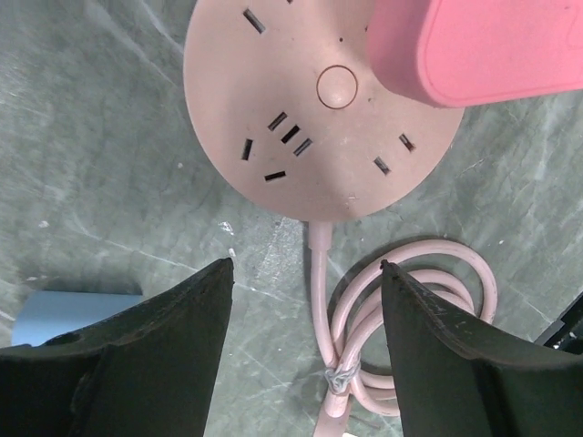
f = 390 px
Taking the point at (202, 105) as the reference, the point at (293, 272) is farther away by 2.5 in.
The real-world distance between the point at (318, 34) and the point at (110, 188) is approximately 4.0 in.
The camera's distance to the point at (110, 188) comes out to 6.5 in.
Relative to the camera, the point at (318, 34) is deeper than the point at (433, 343) by 1.9 in.
The scene depth at the point at (522, 346) is 2.7 in.
